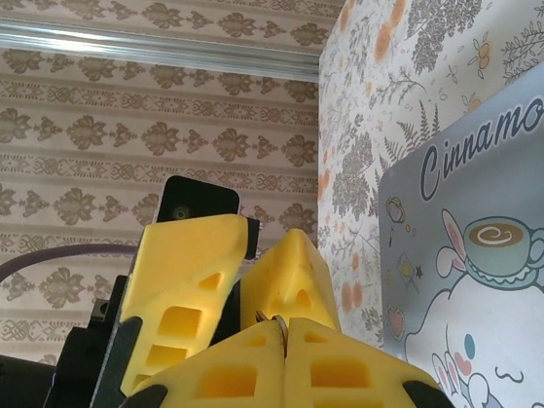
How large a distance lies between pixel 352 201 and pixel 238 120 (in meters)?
0.365

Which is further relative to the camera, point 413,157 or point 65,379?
point 413,157

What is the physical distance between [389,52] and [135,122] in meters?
0.514

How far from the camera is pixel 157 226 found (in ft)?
0.377

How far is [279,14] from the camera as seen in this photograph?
0.661 metres

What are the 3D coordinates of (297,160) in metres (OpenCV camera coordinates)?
(0.051, -0.088, 0.759)

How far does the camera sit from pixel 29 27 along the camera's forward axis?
0.706 metres

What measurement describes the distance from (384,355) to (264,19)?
706 millimetres

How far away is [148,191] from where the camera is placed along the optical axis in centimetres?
70.9

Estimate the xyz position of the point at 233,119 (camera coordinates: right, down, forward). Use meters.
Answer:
(-0.078, -0.170, 0.758)

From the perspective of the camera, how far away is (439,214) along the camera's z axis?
0.499ft

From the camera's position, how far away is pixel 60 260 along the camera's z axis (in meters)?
0.665

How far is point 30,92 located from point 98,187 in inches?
9.03

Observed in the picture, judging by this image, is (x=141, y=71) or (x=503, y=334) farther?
(x=141, y=71)

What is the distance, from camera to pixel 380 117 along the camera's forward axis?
0.405 metres

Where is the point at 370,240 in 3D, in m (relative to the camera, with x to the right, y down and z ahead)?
(0.107, 0.039, 0.414)

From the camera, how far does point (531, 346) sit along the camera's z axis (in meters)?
0.104

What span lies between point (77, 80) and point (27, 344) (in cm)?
48.1

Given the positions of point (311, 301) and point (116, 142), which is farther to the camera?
point (116, 142)

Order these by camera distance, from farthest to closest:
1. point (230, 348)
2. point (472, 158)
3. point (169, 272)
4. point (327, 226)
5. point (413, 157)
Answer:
point (327, 226) → point (413, 157) → point (472, 158) → point (169, 272) → point (230, 348)

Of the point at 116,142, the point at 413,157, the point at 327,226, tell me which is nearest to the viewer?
the point at 413,157

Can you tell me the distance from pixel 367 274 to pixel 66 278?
52.2 centimetres

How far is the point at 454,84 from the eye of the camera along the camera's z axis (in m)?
0.273
